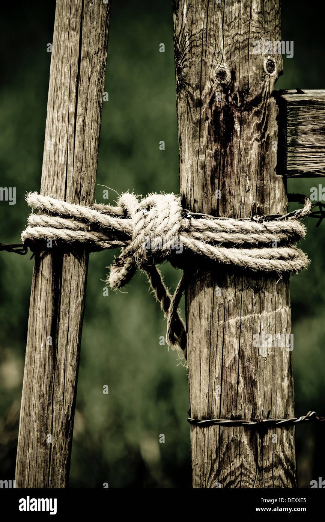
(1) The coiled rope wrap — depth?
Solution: Somewhere near 62.6 cm.
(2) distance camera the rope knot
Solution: Close to 63.3 cm.
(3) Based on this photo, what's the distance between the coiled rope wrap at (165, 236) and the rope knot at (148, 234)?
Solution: Looks like 2.1 cm.
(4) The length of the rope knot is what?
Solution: About 12.0 cm.
